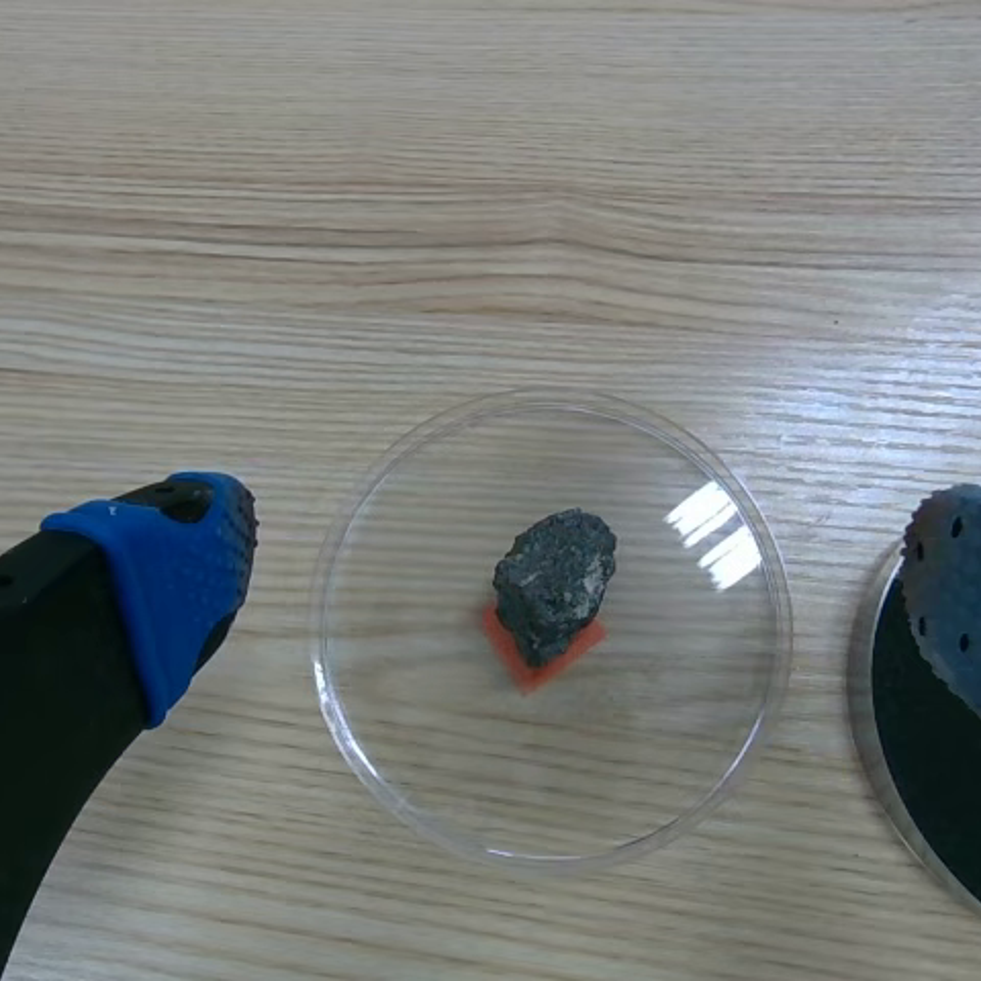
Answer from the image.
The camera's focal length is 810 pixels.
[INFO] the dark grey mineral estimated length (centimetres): 2.8
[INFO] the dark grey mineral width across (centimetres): 2.0
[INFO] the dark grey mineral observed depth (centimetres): 14.5
